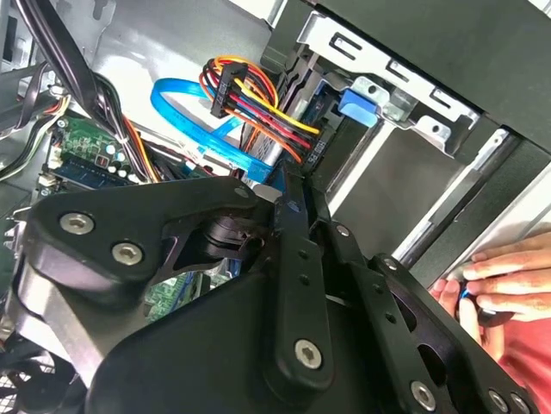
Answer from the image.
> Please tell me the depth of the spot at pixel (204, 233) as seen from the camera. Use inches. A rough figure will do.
Maybe 4 in.
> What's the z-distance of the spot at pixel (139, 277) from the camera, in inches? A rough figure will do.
The camera is 3 in from the spot at pixel (139, 277).
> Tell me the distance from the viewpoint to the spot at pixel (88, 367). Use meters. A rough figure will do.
It's roughly 0.06 m from the lens.
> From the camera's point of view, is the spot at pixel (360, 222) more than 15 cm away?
Yep.
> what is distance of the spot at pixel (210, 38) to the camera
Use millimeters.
I'd estimate 274 mm.
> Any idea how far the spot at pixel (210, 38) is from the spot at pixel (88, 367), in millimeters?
I'd say 268 mm.
